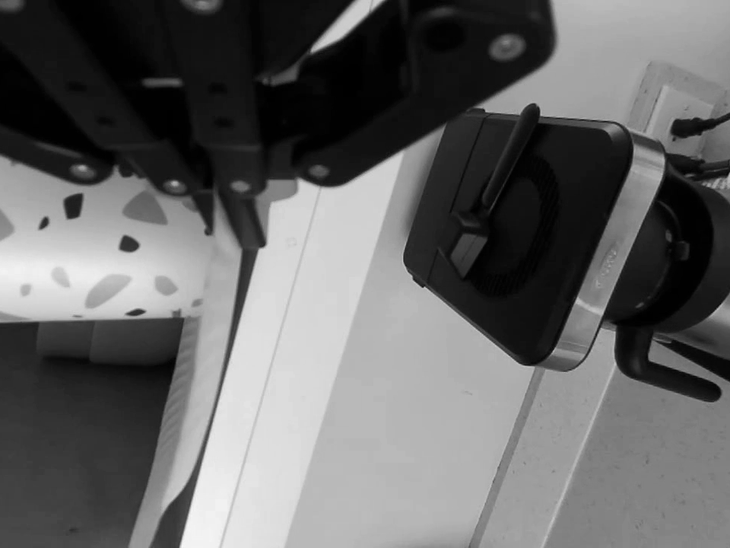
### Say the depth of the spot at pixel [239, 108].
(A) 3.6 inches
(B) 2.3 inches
A

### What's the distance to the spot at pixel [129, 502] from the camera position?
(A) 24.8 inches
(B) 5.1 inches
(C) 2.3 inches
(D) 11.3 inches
D

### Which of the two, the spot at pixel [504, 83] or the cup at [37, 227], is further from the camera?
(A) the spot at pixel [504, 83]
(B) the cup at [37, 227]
B

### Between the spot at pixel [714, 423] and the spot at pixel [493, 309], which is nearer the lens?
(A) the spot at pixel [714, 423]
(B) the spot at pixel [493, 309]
B

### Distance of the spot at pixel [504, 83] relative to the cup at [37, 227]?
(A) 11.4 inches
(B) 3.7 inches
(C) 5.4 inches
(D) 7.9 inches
C

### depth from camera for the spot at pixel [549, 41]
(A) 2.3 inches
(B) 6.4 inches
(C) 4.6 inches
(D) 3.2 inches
D

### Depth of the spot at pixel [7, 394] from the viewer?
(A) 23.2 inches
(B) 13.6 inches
B

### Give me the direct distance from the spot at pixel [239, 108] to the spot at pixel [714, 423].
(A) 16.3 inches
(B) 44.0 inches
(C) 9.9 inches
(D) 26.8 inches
D

